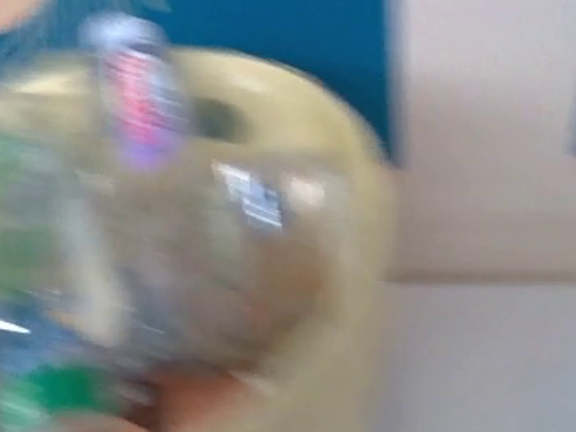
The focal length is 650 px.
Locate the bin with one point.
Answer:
[341, 196]

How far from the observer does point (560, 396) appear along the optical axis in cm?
49.8

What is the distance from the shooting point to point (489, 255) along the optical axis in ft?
1.893

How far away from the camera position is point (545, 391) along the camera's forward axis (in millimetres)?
501

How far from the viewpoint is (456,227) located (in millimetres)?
561

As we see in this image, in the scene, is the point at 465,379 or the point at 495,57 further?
the point at 465,379

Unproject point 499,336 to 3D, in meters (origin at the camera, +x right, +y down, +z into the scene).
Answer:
(0.169, 0.098, 0.543)

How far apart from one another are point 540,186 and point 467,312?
0.393 ft

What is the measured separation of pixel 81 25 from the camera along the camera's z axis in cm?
46.8

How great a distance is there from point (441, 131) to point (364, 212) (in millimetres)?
269

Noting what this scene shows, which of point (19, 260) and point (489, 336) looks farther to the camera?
point (489, 336)

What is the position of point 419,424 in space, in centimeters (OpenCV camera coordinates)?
(9.7, 15.6, 49.2)

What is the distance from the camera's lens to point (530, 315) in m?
0.555

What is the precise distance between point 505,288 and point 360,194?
37.3 cm

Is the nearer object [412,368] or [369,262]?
[369,262]

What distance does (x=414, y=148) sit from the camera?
0.511m

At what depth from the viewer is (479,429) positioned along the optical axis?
0.484 metres

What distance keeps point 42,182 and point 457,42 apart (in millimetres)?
288
